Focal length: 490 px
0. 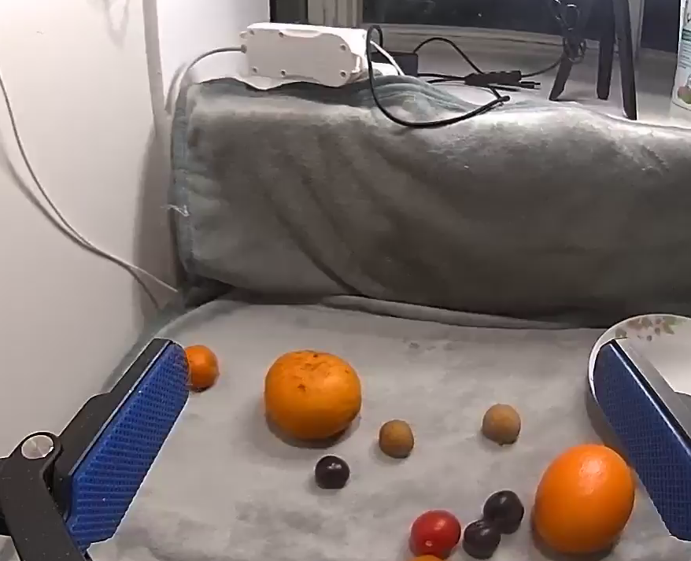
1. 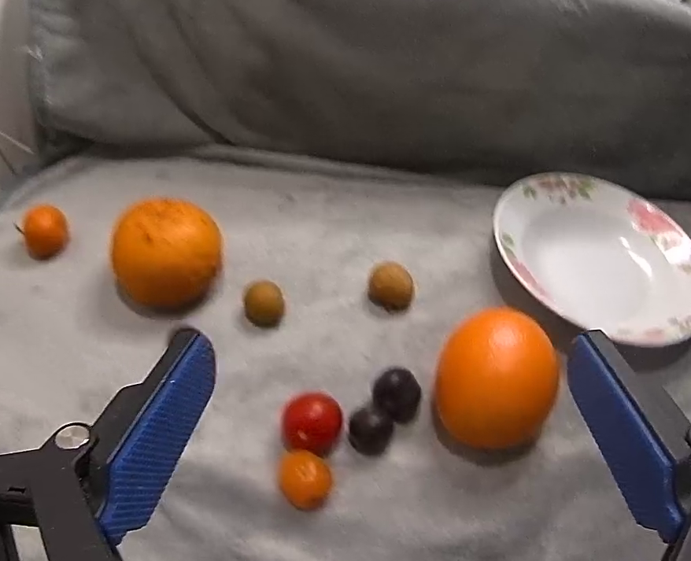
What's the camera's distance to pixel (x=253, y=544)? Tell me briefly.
Around 195 mm.
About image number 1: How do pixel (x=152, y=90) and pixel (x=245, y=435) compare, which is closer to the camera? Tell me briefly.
It looks like pixel (x=245, y=435) is nearer.
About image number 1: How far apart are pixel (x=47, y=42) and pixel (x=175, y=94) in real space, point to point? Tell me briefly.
About 124 mm, straight-line.
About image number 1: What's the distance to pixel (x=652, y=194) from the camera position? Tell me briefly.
415 mm or so.
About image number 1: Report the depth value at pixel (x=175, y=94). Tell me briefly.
It's about 370 mm away.
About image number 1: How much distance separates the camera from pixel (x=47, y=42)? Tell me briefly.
About 299 mm.
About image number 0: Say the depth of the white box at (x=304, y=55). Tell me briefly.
Around 406 mm.
